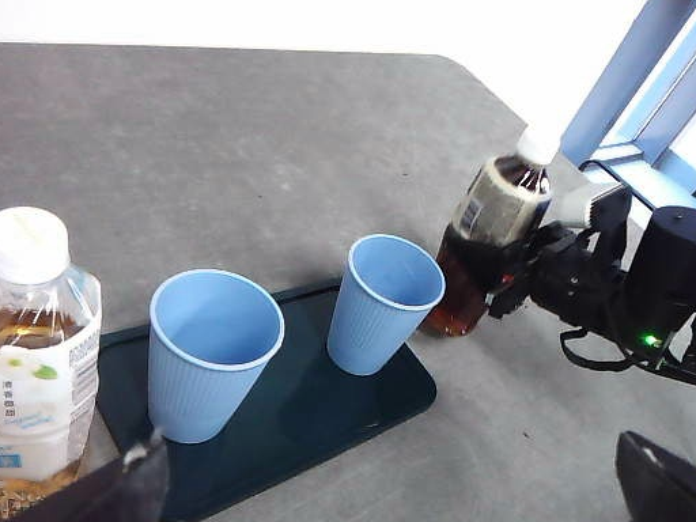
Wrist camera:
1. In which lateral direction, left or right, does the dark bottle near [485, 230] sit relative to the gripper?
right
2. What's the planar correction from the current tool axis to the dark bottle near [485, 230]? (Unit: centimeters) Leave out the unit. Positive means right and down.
7.5, 5.0
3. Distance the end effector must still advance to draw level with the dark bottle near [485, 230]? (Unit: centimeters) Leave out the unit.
39.6
